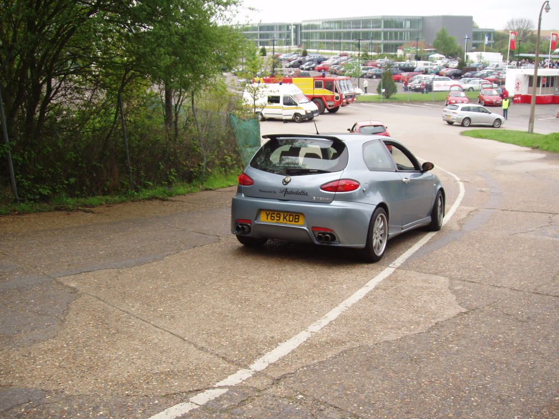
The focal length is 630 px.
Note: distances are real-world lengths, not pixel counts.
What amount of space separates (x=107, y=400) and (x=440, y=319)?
9.76 feet

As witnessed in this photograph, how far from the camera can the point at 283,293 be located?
623cm

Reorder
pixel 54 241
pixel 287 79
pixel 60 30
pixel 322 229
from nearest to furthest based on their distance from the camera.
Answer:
pixel 322 229
pixel 54 241
pixel 60 30
pixel 287 79

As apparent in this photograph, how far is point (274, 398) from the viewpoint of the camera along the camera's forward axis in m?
3.96

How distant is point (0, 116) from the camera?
1056 cm

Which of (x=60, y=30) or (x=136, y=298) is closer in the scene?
(x=136, y=298)

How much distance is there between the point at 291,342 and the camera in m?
4.90

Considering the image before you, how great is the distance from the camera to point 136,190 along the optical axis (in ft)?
42.1

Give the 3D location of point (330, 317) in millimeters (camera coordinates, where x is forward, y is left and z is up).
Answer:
(5523, -448, -946)

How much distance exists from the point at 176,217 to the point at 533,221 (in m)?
6.17

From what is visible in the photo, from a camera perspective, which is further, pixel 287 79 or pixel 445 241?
pixel 287 79

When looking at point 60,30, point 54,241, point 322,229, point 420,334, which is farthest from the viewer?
point 60,30

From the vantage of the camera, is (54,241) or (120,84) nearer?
(54,241)

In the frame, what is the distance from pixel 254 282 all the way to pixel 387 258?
2065 mm

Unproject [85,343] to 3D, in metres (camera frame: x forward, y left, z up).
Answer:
(4.83, 1.48, -1.03)

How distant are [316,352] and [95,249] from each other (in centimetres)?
425

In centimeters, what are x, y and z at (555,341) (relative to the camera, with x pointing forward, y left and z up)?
(505, -222, -106)

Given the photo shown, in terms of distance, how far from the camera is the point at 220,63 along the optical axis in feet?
40.9

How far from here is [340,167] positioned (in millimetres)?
7344

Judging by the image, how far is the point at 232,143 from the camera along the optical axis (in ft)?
53.7

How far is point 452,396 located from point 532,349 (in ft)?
3.90

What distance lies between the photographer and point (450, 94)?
5350 cm

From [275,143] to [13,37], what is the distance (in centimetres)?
531
